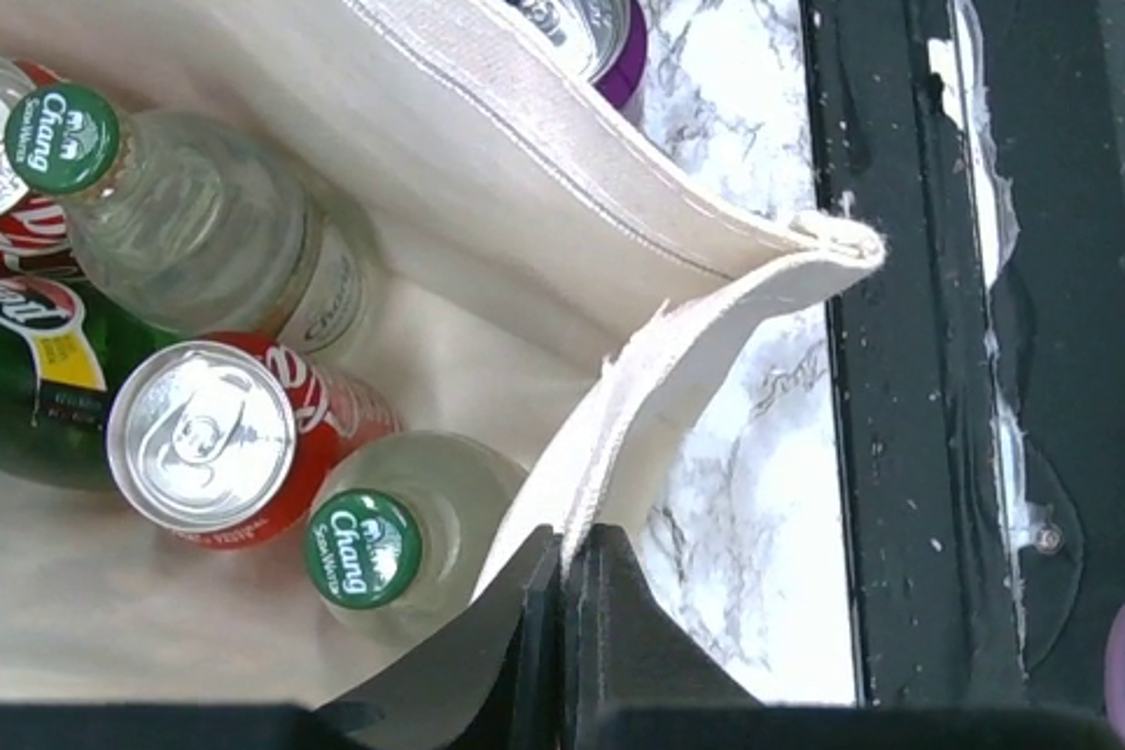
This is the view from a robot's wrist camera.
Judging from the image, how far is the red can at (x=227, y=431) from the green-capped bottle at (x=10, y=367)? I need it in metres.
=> About 0.059 metres.
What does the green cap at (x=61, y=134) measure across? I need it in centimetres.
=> About 2.6 centimetres.
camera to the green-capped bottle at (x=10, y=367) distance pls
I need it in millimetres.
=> About 245 millimetres.
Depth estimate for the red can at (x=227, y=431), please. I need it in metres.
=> About 0.256 metres.
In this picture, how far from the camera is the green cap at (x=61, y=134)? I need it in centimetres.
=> About 21.0 centimetres.
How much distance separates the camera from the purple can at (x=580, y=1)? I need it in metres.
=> About 0.273 metres.
